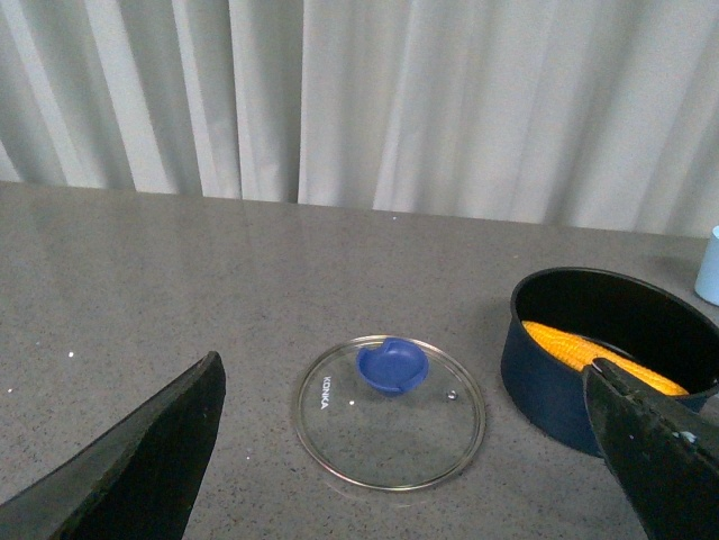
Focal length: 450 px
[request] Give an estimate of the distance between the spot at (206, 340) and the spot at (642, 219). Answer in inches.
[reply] 26.9 inches
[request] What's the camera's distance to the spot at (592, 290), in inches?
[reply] 17.8 inches
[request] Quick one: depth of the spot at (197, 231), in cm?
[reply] 69.6 centimeters
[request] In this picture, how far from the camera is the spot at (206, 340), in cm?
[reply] 47.5 centimeters
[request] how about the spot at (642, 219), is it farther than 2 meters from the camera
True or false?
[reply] false
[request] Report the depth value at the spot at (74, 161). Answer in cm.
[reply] 78.3 centimeters
